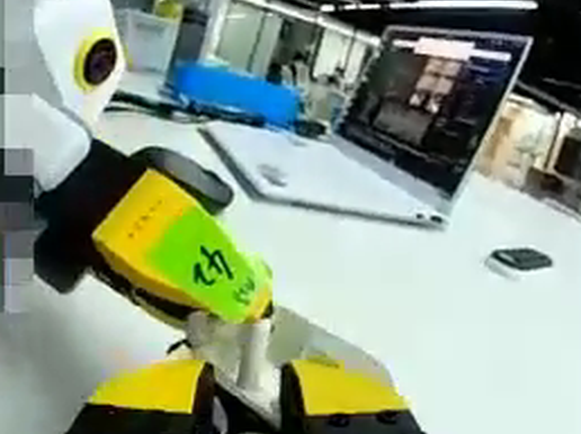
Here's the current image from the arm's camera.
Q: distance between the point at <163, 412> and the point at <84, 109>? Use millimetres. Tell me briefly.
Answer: 155 mm or so.
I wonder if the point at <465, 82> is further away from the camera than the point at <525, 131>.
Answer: no
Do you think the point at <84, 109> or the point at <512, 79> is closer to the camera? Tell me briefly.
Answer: Closer: the point at <84, 109>
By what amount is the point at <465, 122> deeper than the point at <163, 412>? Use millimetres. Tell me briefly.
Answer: Estimated 488 mm.
